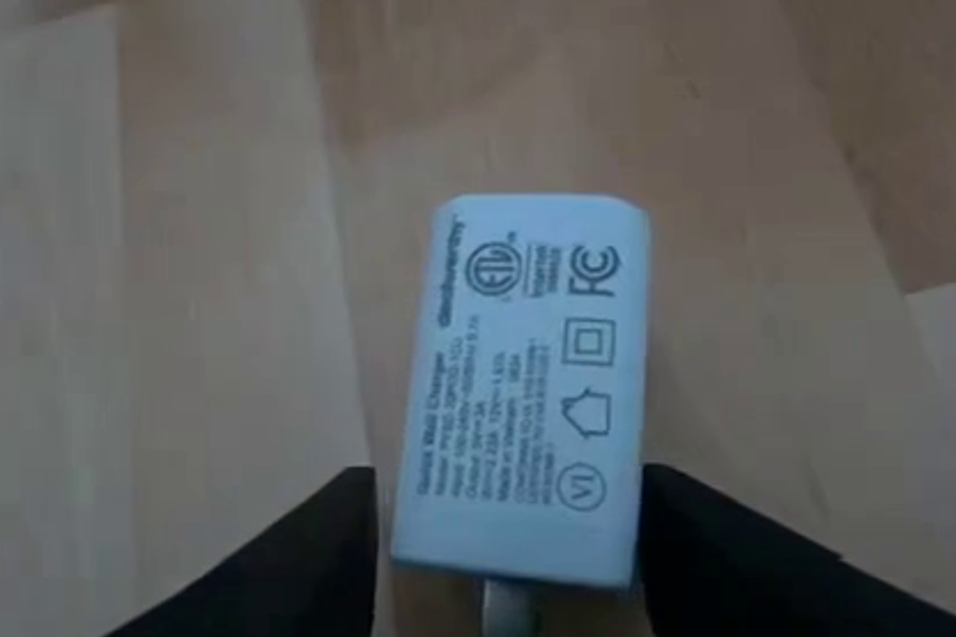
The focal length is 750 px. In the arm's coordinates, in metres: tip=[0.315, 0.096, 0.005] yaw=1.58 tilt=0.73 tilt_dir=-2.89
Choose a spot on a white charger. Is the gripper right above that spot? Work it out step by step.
White charger: pixel (522, 389)
Where the gripper would land: (505, 496)
Error right in the image ≈ 0.006 m
Error up in the image ≈ 0.006 m
Image right, in the arm's axes = (cos(yaw), sin(yaw)) = (cos(1.58), sin(1.58)) = (-0.009, 1.000)
Image up, in the arm's axes = (-sin(yaw), cos(yaw)) = (-1.000, -0.009)
Move = error right × image right + error up × image up = 0.006 × (-0.009, 1.000) + 0.006 × (-1.000, -0.009) = (-0.006, 0.006) m
Target = tip + move = (0.315, 0.096) + (-0.006, 0.006) = (0.309, 0.102) m
Length of the move = √((-0.006)² + 0.006²) = 0.008 m
Lined up (within 0.02 m)? 0.008 < 0.02, so yes
